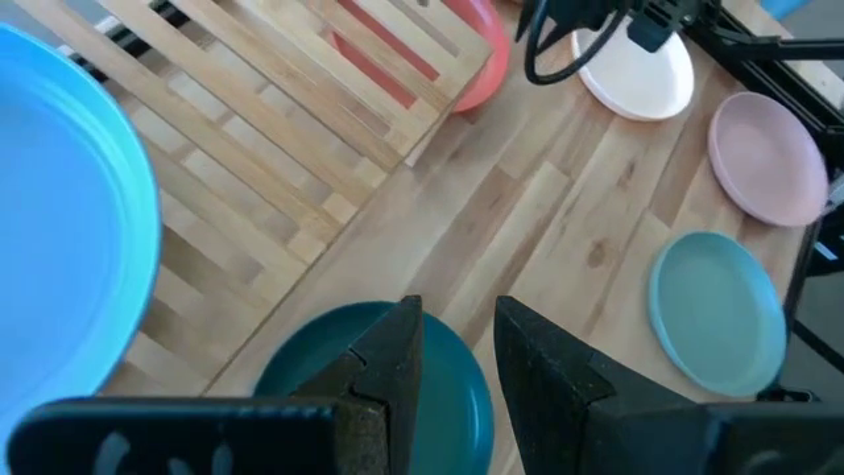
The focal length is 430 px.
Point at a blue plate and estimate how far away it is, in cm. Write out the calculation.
Location: (714, 302)
Edges: (679, 239), (756, 393)
Apparent span = sqrt((756 - 679)**2 + (393 - 239)**2) = 172 px
Physical span ~ 18.8 cm
Distance from the camera = focal length * physical span / apparent span = 430 * 18.8 / 172 = 47.0 cm
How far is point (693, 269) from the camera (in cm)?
51.0
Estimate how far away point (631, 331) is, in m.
0.464
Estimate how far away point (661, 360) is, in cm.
46.6
